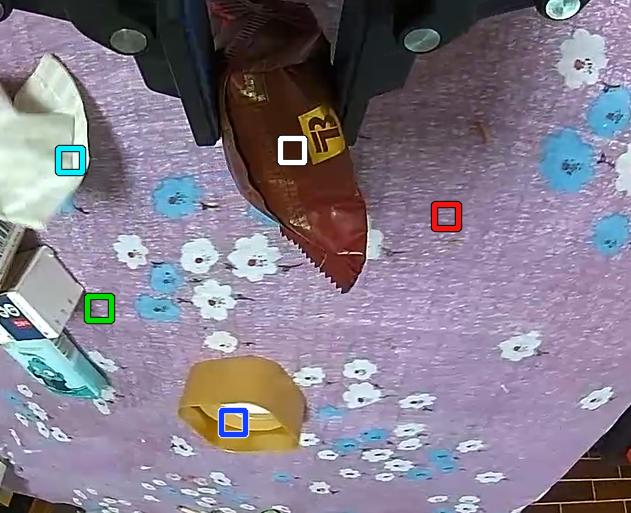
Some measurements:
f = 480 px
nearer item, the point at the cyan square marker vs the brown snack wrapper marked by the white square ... the brown snack wrapper marked by the white square
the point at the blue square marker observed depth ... 28.8 cm
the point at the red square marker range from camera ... 18.0 cm
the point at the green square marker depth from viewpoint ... 24.6 cm
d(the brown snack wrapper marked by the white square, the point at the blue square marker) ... 23.2 cm
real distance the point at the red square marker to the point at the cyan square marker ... 14.1 cm
